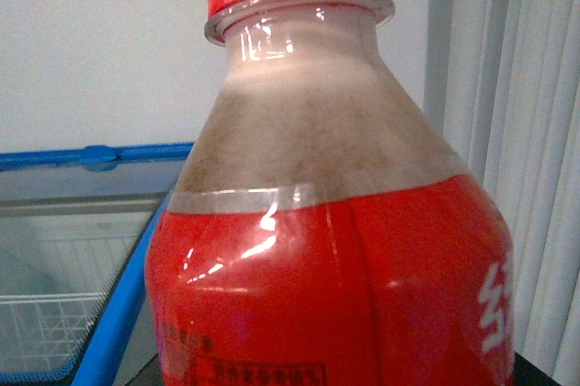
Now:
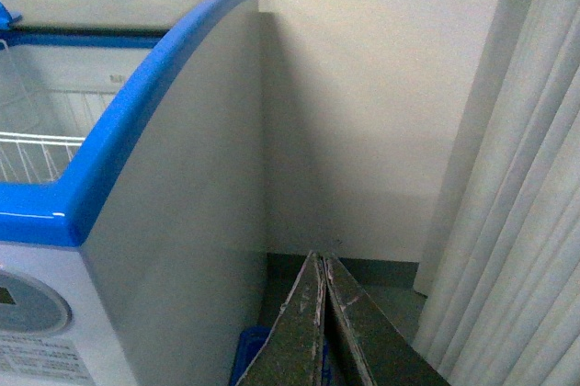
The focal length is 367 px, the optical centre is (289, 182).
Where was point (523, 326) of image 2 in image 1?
out of view
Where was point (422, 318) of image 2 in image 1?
out of view
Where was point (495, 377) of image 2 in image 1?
out of view
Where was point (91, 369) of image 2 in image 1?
out of view
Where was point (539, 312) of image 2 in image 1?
out of view
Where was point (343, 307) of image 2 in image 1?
on the gripper
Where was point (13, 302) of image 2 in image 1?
out of view
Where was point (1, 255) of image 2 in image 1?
out of view
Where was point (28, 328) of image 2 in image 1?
out of view
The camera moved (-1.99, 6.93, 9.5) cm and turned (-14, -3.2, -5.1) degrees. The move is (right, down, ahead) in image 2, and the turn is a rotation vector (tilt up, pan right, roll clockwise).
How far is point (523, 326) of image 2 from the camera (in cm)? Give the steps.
Match in image 1: out of view, so can't triangulate
Estimated depth ≈ 50.1 cm
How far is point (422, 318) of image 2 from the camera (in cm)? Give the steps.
Match in image 1: out of view, so can't triangulate
Estimated depth ≈ 88.4 cm
